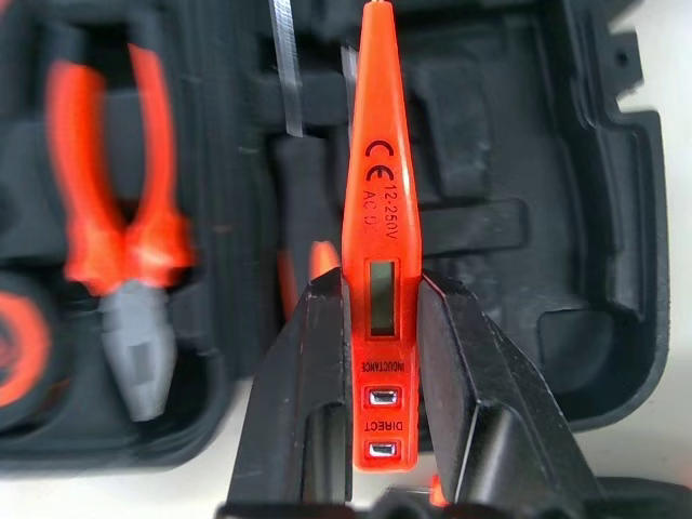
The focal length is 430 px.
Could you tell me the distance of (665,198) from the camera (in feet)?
0.453

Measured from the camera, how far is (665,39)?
159mm

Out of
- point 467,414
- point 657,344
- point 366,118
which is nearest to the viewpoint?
point 467,414

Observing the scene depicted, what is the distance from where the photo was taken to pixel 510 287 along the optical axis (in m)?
0.156

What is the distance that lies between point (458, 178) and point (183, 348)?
0.112 meters

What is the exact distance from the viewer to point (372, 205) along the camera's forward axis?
89 millimetres

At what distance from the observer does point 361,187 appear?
8.9cm

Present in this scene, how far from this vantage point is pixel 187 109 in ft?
0.471

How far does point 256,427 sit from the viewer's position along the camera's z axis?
0.188ft

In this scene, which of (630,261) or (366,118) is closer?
(366,118)

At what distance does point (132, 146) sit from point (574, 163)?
15.9 cm

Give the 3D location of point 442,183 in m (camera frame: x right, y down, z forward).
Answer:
(0.033, -0.027, 0.149)

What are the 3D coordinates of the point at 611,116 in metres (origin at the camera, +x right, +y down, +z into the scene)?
(0.088, -0.048, 0.141)

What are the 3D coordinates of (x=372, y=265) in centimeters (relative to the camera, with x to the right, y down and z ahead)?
(0.5, 0.1, 9.0)

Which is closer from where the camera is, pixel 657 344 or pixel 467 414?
pixel 467 414

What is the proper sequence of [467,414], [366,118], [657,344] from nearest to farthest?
1. [467,414]
2. [366,118]
3. [657,344]

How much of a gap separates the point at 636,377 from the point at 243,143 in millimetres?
149

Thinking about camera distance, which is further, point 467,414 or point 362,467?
point 362,467

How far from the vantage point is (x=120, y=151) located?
154 millimetres

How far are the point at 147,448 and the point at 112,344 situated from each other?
0.123 feet

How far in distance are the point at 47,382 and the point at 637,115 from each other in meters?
0.219

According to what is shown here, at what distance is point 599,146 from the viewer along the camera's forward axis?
0.143 m

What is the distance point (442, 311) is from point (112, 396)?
127 millimetres
